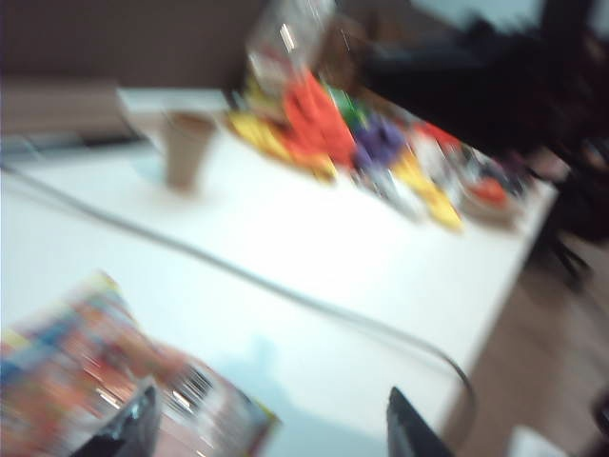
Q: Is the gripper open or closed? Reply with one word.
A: Open
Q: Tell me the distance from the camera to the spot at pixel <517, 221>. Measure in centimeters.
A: 111.9 cm
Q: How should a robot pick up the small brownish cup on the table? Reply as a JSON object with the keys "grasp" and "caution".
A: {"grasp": "Close the fingers gently around the sides of the cup", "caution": "Keep it upright in case there is something inside, and avoid squeezing hard"}
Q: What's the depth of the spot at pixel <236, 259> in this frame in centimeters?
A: 56.0 cm
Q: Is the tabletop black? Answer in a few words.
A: No, it's white.
